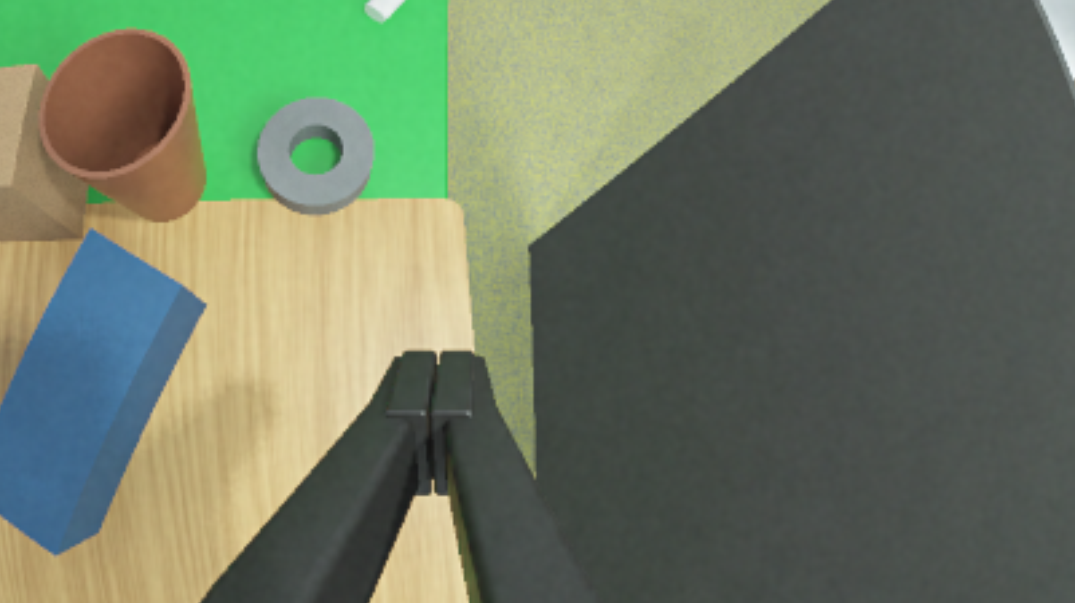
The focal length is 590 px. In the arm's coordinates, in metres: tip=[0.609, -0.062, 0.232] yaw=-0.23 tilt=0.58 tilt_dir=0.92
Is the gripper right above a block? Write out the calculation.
Block: at (84, 395)
Where the gripper would land: (372, 395)
Gap right in the image: about -0.144 m
Gap up in the image: about -0.010 m
Image right, in the arm's axes = (cos(yaw), sin(yaw)) = (cos(-0.23), sin(-0.23)) = (0.974, -0.228)
Image up, in the arm's axes = (-sin(yaw), cos(yaw)) = (0.228, 0.974)
Move = gap right * image right + gap up * image up = -0.144 * (0.974, -0.228) + (-0.010) * (0.228, 0.974) = (-0.143, 0.023) m
New position = tip + move = (0.609, -0.062) + (-0.143, 0.023) = (0.466, -0.039) m
Distance to move = sqrt((-0.143)^2 + 0.023^2) = 0.145 m
Lined up (within 0.02 m)? 0.145 >= 0.02, so no
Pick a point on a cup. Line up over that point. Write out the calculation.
Cup: at (124, 121)
Where the gripper would land: (372, 395)
Gap right in the image: about -0.151 m
Gap up in the image: about 0.140 m
Image right, in the arm's axes = (cos(yaw), sin(yaw)) = (cos(-0.23), sin(-0.23)) = (0.974, -0.228)
Image up, in the arm's axes = (-sin(yaw), cos(yaw)) = (0.228, 0.974)
Move = gap right * image right + gap up * image up = -0.151 * (0.974, -0.228) + 0.140 * (0.228, 0.974) = (-0.115, 0.171) m
New position = tip + move = (0.609, -0.062) + (-0.115, 0.171) = (0.494, 0.109) m
Distance to move = sqrt((-0.115)^2 + 0.171^2) = 0.206 m
Lined up before moving (within 0.02 m)? 0.206 >= 0.02, so no
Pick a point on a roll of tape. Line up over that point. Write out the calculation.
Roll of tape: at (314, 127)
Where the gripper would land: (372, 395)
Gap right in the image: about -0.041 m
Gap up in the image: about 0.153 m
Image right, in the arm's axes = (cos(yaw), sin(yaw)) = (cos(-0.23), sin(-0.23)) = (0.974, -0.228)
Image up, in the arm's axes = (-sin(yaw), cos(yaw)) = (0.228, 0.974)
Move = gap right * image right + gap up * image up = -0.041 * (0.974, -0.228) + 0.153 * (0.228, 0.974) = (-0.005, 0.158) m
New position = tip + move = (0.609, -0.062) + (-0.005, 0.158) = (0.604, 0.096) m
Distance to move = sqrt((-0.005)^2 + 0.158^2) = 0.158 m
Lined up before moving (within 0.02 m)? 0.158 >= 0.02, so no
